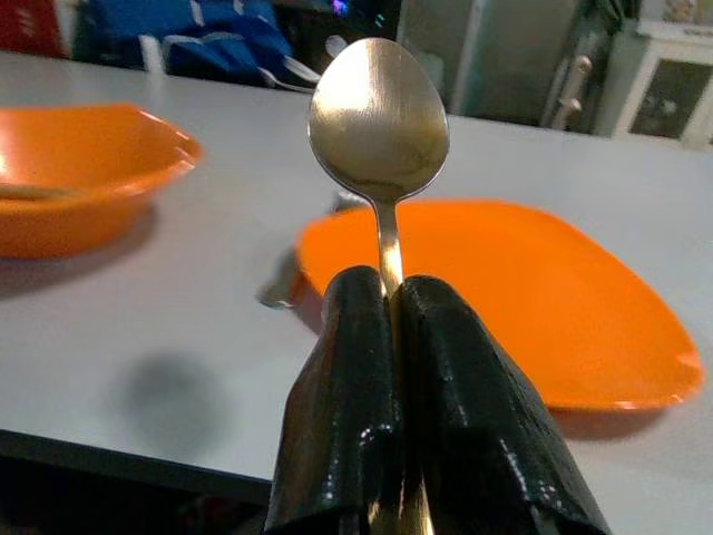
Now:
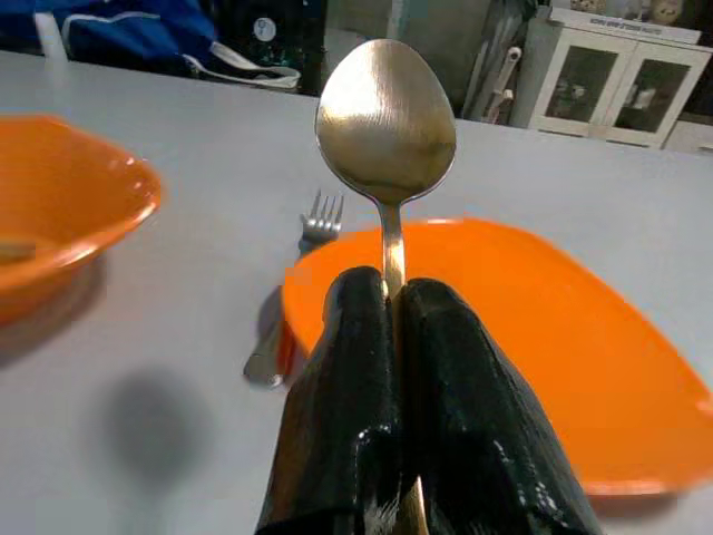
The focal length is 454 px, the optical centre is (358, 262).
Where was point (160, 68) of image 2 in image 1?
[240, 81]
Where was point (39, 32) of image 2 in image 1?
[143, 51]
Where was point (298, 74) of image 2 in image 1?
hidden
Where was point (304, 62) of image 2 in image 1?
hidden
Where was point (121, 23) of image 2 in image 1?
[211, 44]
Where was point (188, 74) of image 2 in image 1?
[262, 84]
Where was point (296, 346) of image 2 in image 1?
[309, 284]
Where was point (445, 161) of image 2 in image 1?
moved
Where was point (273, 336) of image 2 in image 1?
[289, 274]
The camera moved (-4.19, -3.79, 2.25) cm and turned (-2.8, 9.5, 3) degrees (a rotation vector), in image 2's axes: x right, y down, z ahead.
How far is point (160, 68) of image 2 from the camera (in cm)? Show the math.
Match in image 1: (240, 81)
Lens distortion: small
Corrected for the turn = (240, 81) rotated by (2.8, -9.5, -3) degrees = (141, 51)
Disparity in x = 141 - 160 = -19 px
Pixels from centre = 141 - 358 = -217 px
Depth = (focal length * move right - pixels from centre * move ahead) / disparity = (454 * (-4.19) - (-217) * 2.25) / (-19) = (-1902.26 - (-488.25)) / (-19) = -1414.01 / (-19) = 74.4 cm
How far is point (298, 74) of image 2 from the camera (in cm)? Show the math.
Match in image 1: hidden, so can't triangulate
Depth ~ 80.3 cm
